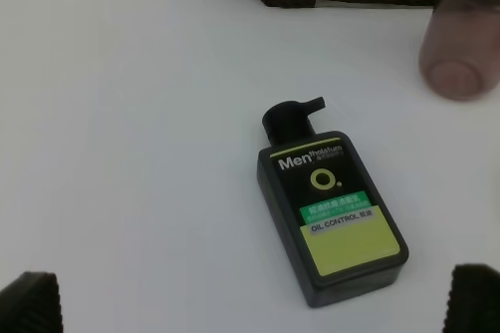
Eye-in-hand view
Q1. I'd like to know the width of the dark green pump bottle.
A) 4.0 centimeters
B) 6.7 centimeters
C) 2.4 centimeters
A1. B

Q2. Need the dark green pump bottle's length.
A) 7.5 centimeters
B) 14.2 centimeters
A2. B

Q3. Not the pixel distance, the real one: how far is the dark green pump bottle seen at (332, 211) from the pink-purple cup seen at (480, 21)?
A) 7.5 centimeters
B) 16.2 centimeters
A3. B

